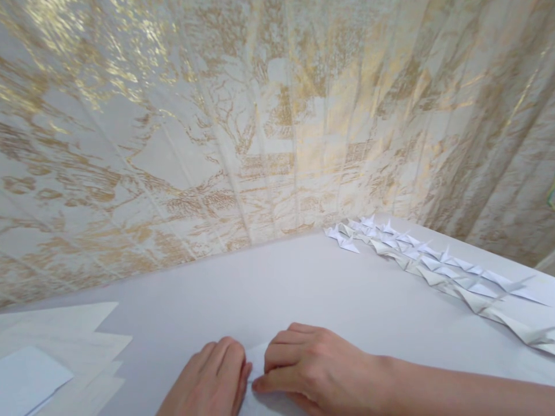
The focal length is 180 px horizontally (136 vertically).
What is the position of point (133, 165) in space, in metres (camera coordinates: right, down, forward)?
(-0.205, -0.082, 0.300)

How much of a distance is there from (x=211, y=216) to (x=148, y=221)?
0.099m

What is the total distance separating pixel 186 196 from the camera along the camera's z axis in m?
0.347

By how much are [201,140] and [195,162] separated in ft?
0.155

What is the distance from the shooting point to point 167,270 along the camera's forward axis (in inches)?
17.35

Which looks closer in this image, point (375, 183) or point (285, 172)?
point (285, 172)

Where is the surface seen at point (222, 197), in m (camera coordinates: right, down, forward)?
(-0.103, -0.026, 0.371)

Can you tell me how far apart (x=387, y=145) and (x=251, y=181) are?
38.8 cm

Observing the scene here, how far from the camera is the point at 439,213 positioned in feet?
2.499

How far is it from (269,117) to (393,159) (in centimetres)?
40.2

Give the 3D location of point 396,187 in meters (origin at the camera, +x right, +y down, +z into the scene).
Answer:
(0.414, -0.097, 0.582)

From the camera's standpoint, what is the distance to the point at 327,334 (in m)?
0.199

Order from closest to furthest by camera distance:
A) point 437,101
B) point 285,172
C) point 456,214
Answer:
point 285,172 < point 437,101 < point 456,214

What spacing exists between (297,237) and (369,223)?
0.238 m

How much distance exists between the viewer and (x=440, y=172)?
57.7cm

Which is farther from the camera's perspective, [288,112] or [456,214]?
[456,214]

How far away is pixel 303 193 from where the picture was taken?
1.426 ft

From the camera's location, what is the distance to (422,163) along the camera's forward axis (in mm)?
546

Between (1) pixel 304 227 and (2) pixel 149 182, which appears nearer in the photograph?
(2) pixel 149 182

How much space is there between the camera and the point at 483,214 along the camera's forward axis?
0.666 meters

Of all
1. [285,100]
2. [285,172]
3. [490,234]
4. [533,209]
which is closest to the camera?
[285,100]

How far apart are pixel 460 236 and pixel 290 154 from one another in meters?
1.026

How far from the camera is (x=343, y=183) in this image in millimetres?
469
